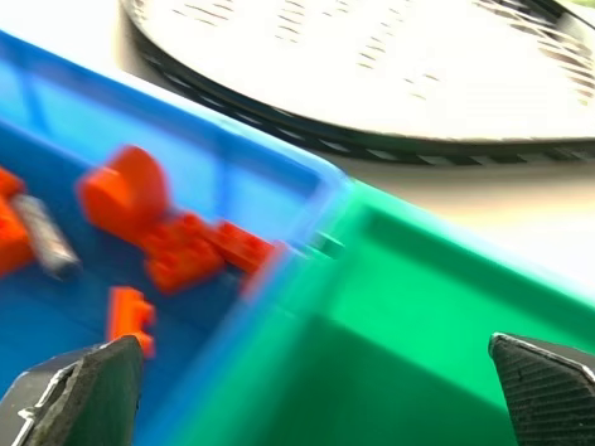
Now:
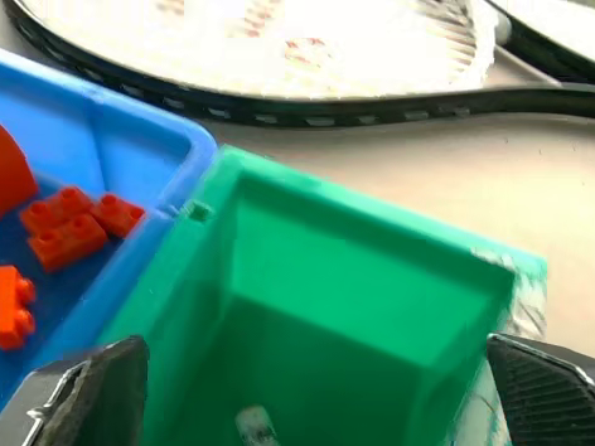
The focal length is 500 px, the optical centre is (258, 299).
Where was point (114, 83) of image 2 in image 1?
[229, 110]
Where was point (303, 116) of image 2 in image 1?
[416, 153]
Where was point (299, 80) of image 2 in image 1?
[412, 115]
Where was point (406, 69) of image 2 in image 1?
[524, 109]
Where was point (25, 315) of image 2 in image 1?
[144, 337]
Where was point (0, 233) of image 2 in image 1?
[119, 253]
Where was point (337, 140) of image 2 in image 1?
[449, 179]
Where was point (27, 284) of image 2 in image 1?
[145, 306]
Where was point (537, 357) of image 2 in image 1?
on the gripper
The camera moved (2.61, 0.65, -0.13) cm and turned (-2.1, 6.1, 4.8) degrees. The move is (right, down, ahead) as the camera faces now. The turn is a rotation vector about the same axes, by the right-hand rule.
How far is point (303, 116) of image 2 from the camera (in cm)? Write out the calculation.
Same point in image 1: (416, 153)
Lens distortion: small
Corrected for the turn = (416, 153) rotated by (2.1, -6.1, -4.8) degrees = (348, 127)
Disparity in x = 348 - 303 = 45 px
Pixels from centre = 348 - 258 = 90 px
Depth = (focal length · move right - pixels from centre · move ahead) / disparity = (500 · 2.61 - 90 · (-0.13)) / 45 = (1305 - (-11.7)) / 45 = 1316.7 / 45 = 29.3 cm
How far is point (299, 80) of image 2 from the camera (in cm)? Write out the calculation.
Same point in image 1: (412, 115)
Lens distortion: small
Corrected for the turn = (412, 115) rotated by (2.1, -6.1, -4.8) degrees = (341, 89)
Disparity in x = 341 - 299 = 42 px
Pixels from centre = 341 - 258 = 83 px
Depth = (focal length · move right - pixels from centre · move ahead) / disparity = (500 · 2.61 - 83 · (-0.13)) / 42 = (1305 - (-10.79)) / 42 = 1315.79 / 42 = 31.3 cm
